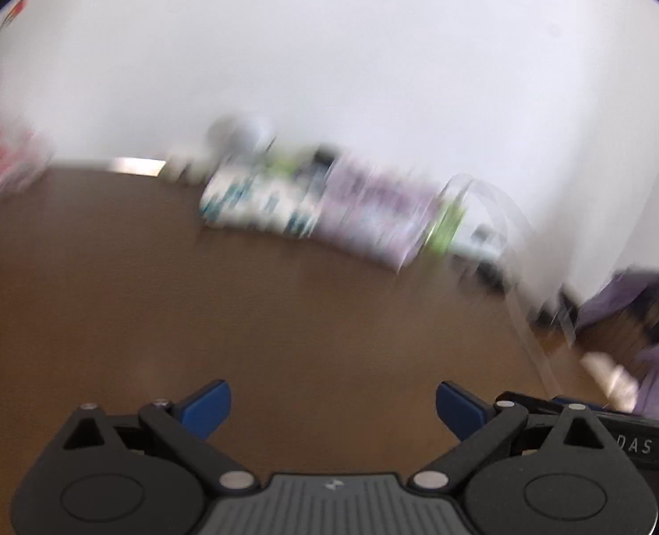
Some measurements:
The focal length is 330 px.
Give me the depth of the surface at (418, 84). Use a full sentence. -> The distance from the camera to the surface at (418, 84) is 0.569 metres.
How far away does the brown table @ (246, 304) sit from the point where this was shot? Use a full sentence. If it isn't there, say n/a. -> From the viewpoint of this photo, the brown table @ (246, 304) is 0.298 metres away.
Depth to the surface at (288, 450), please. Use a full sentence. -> The z-distance from the camera to the surface at (288, 450) is 0.183 metres.
